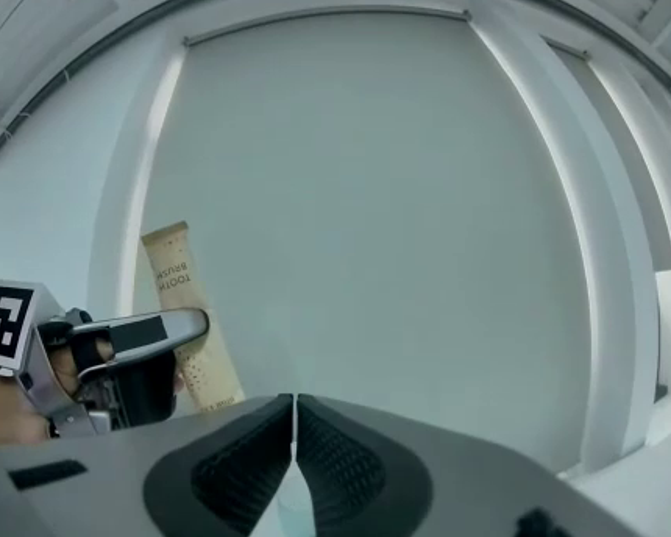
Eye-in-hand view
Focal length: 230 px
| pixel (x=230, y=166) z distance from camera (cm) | 68.7 |
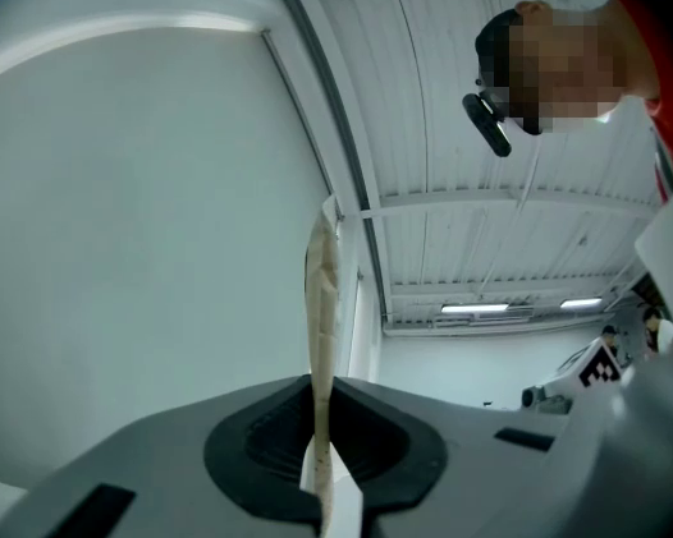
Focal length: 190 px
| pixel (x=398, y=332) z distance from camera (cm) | 398.3 |
